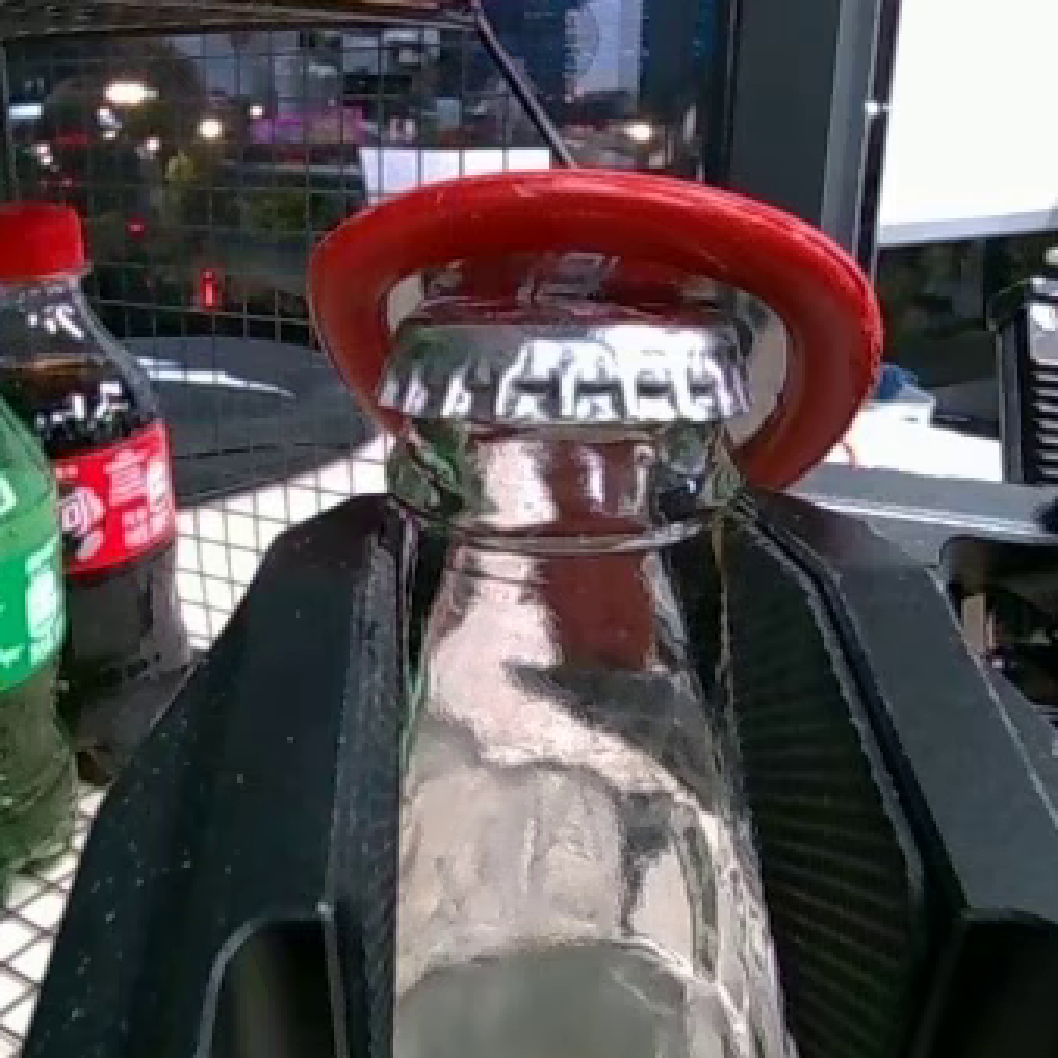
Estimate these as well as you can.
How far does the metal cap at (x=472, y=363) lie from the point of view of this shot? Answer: Looks like 9.2 centimeters.
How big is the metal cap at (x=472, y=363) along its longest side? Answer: Best guess, 2.7 centimeters.
